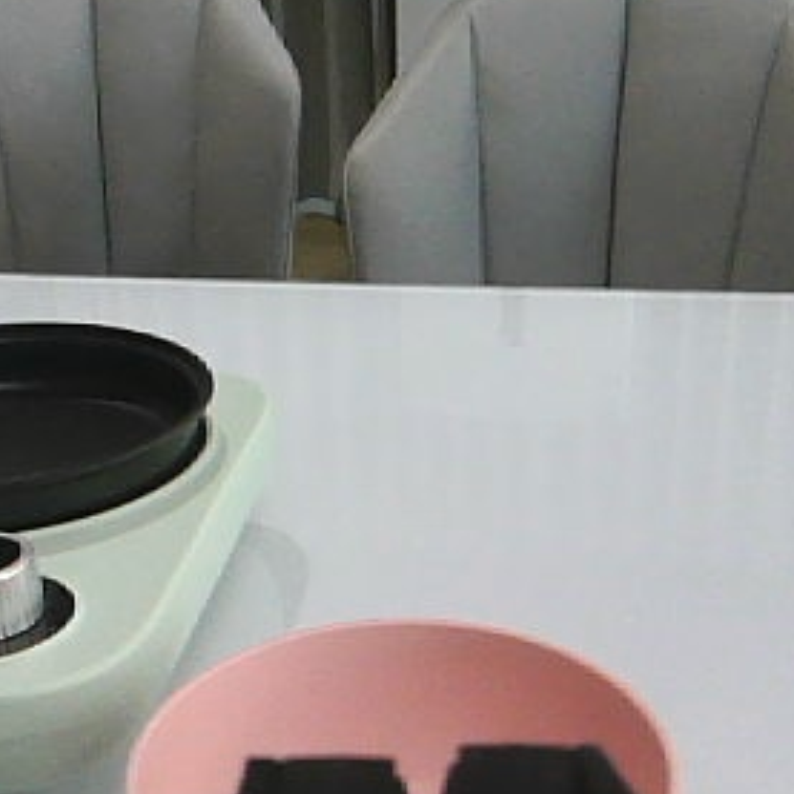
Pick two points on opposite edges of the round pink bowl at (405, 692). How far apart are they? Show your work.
Physical span ≈ 13.0 cm
Edges: (127, 785), (639, 702)
Apparent span = √((639 - 127)² + (785 - 702)²) = 519 px
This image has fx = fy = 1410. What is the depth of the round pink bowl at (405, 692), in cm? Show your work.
Depth = focal length · physical span / apparent span = 1410 · 13.0 / 519 = 35.3 cm
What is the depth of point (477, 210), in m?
1.328
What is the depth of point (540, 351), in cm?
79.2
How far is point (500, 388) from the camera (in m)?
0.739
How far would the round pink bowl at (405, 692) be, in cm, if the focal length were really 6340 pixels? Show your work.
Depth = focal length · physical span / apparent span = 6340 · 13.0 / 519 = 158.8 cm
